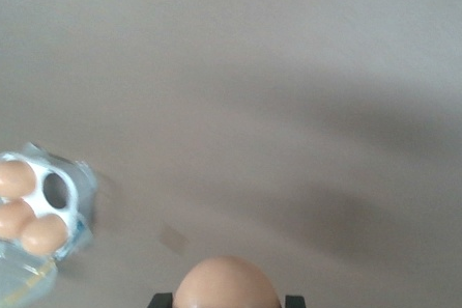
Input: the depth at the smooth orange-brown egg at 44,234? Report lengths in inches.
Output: The smooth orange-brown egg at 44,234 sits about 15.6in away.
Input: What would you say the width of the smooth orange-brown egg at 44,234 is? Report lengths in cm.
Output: I'd say 4.4cm.
